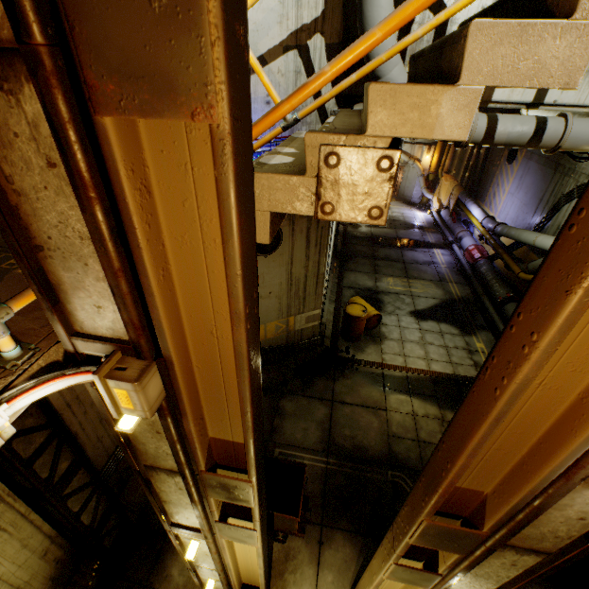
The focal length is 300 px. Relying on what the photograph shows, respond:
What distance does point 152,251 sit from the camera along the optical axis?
4.50ft

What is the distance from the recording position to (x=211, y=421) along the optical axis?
233 centimetres

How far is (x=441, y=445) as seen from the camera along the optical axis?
2.04 metres

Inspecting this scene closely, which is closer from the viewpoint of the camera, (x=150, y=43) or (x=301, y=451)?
(x=150, y=43)

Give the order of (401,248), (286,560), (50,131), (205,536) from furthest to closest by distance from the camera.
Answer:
(401,248), (286,560), (205,536), (50,131)

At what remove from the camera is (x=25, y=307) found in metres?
2.22

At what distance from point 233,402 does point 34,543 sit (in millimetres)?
4810

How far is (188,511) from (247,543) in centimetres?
72

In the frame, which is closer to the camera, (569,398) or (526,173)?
(569,398)

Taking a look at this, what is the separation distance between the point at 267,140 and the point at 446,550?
4225 millimetres

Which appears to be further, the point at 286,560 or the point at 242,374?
the point at 286,560

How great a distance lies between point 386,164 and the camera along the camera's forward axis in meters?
1.69

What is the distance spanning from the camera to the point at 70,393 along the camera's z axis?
4573 mm

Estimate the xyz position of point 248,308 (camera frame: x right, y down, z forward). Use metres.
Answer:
(-0.23, 0.07, 1.48)

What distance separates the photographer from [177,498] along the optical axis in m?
3.14

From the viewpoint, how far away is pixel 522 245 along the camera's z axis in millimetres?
13166

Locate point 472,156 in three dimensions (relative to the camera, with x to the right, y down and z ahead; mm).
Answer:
(11695, -9090, 19976)

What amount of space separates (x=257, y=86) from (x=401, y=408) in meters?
8.38

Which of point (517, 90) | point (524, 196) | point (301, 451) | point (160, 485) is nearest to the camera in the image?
point (160, 485)

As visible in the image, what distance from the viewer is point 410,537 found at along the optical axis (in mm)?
2480

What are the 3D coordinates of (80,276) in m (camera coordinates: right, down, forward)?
(-1.12, -0.09, 1.58)

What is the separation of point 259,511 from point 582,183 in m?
13.7

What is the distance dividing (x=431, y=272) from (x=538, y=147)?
9961 mm
